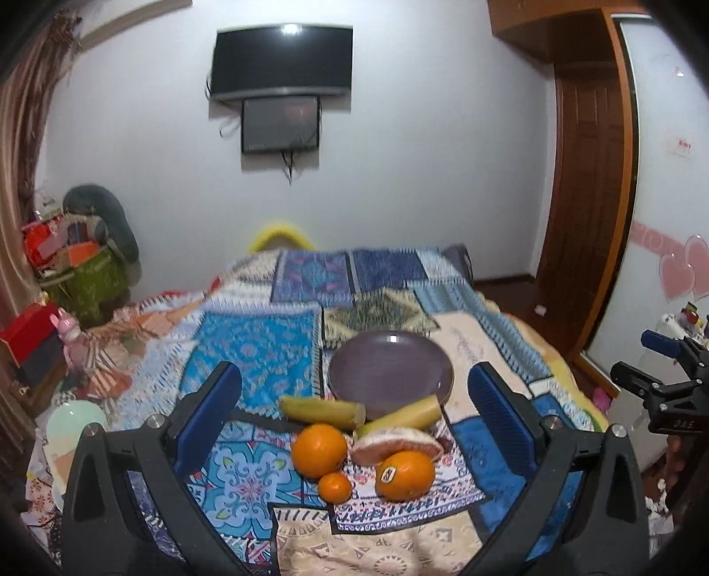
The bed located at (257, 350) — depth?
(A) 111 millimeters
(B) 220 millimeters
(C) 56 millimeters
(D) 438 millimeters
(D)
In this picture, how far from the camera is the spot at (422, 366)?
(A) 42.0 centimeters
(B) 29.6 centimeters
(A)
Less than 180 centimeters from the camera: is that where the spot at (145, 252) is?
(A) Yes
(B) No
(A)
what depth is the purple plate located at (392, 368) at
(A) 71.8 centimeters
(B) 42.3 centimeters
(B)
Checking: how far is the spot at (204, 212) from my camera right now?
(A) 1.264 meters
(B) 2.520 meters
(A)
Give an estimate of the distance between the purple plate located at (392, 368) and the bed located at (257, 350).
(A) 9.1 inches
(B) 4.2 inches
(A)
